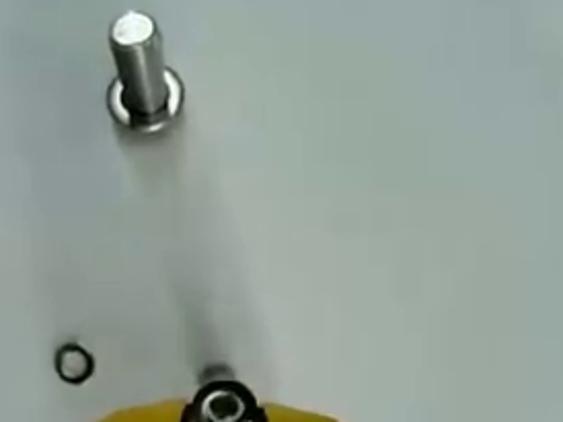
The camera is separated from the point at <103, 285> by 17.8 centimeters.
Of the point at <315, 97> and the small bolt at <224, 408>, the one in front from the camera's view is the small bolt at <224, 408>.
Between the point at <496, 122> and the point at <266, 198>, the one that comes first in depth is the point at <266, 198>.
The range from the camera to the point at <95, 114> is 19.7 centimeters.
